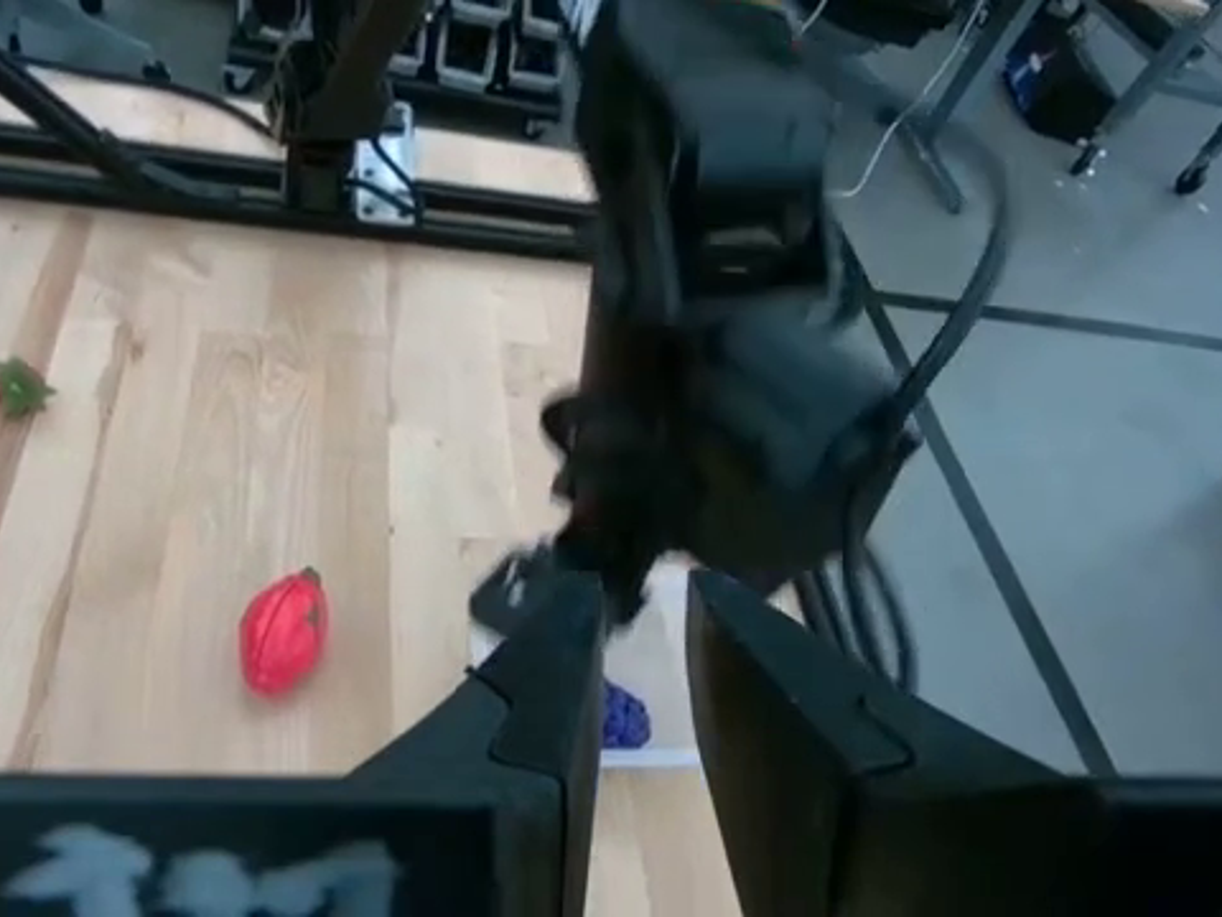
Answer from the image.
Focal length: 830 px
[request] From this camera angle, which side of the small strawberry at (16,385) should you search to find the red tomato at (288,612): right or left?
[reply] right
[request] For the red tomato at (288,612) to come late in a sideways sweep across the picture, which side should the sweep start on, right or left?
[reply] right
[request] Would the centre of the photo get closer to the small strawberry at (16,385) if the small strawberry at (16,385) were nudged slightly leftward?
[reply] no
